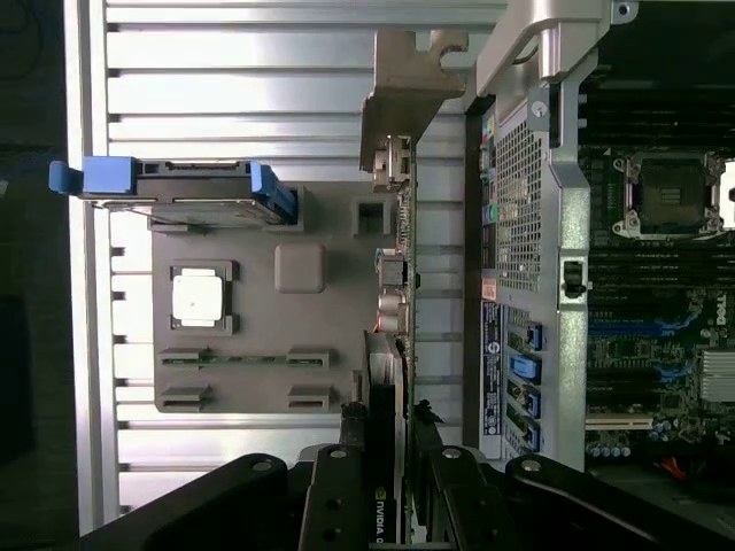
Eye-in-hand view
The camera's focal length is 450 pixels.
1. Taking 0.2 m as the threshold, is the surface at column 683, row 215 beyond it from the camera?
yes
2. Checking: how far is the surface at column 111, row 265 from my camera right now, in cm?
roughly 41.2 cm
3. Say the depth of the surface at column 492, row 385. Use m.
roughly 0.399 m
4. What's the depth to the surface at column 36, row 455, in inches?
roughly 50.7 in
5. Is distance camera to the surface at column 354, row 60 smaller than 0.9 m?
yes
